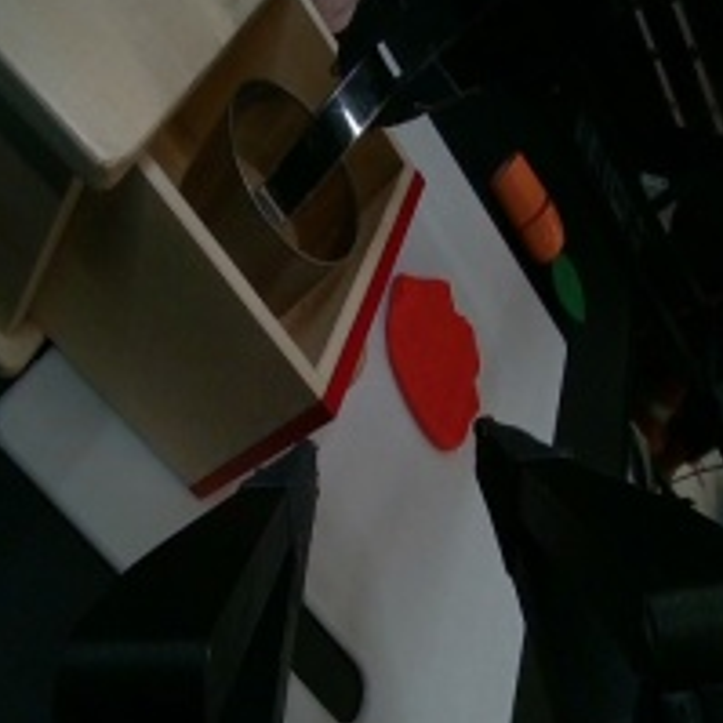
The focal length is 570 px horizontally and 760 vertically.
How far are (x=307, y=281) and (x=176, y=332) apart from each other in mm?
58

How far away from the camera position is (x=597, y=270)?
62.5 centimetres

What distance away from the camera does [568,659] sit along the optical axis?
0.348 feet

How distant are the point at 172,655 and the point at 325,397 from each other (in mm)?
122

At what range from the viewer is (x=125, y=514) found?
0.23 m

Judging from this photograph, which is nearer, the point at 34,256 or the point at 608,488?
the point at 608,488

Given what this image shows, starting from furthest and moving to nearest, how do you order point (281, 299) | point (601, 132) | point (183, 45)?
1. point (601, 132)
2. point (281, 299)
3. point (183, 45)

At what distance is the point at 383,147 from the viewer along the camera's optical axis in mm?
267

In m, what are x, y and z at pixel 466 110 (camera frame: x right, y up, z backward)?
(0.100, 0.177, -0.532)

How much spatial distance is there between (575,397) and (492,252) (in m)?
0.13

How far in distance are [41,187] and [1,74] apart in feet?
0.11

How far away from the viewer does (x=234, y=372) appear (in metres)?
0.20

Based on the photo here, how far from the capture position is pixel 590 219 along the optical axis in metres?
0.66

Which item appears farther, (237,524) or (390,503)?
(390,503)

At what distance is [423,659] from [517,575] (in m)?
0.20

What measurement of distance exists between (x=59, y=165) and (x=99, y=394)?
9.2 centimetres

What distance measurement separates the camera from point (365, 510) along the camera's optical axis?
12.14 inches

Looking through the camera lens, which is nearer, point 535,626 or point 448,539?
point 535,626

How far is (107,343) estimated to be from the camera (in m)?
0.22

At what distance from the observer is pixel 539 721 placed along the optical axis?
0.35 metres

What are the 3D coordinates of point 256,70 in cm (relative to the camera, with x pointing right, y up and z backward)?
(-4.9, 10.2, -26.9)

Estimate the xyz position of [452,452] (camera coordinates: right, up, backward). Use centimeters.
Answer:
(6.0, -4.5, -36.9)

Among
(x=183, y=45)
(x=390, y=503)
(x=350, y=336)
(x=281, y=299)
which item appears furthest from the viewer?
(x=390, y=503)
